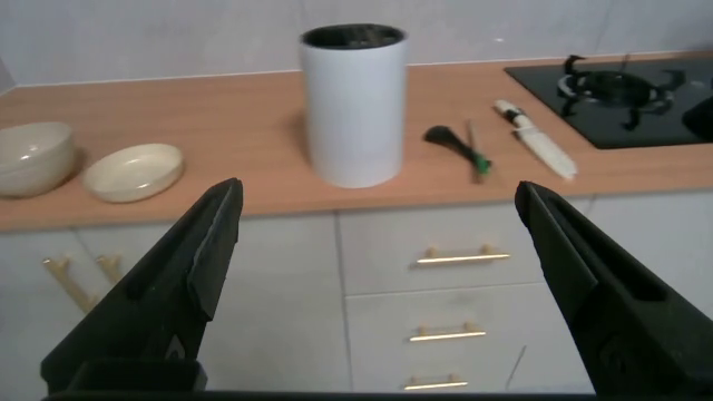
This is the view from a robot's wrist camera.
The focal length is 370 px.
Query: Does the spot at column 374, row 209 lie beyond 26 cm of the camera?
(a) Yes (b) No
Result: (a) Yes
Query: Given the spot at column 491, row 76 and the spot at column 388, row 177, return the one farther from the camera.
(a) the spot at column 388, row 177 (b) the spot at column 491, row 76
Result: (b) the spot at column 491, row 76
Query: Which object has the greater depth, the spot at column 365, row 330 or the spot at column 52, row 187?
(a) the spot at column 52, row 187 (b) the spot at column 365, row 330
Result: (b) the spot at column 365, row 330
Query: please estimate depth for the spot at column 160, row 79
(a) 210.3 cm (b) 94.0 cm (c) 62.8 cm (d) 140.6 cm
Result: (b) 94.0 cm
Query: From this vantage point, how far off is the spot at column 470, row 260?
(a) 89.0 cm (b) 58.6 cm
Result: (b) 58.6 cm
